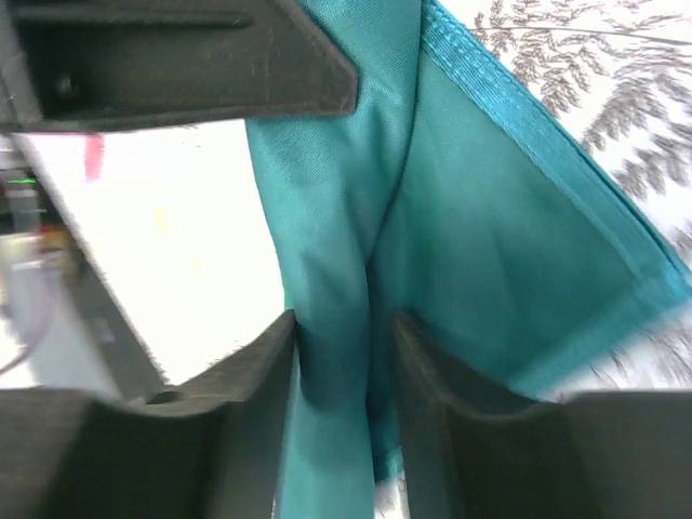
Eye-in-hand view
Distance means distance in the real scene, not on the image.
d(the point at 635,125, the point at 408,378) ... 0.080 metres
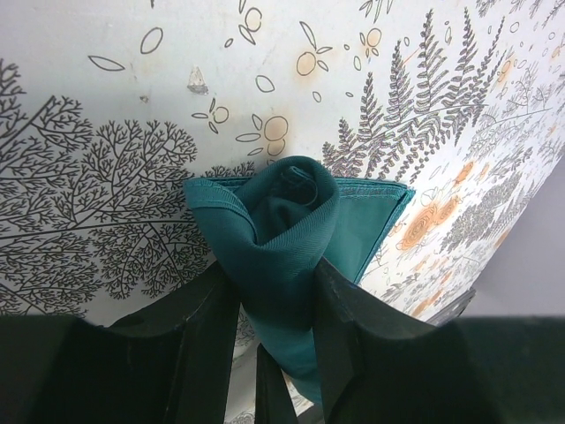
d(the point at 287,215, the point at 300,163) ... 0.020 metres
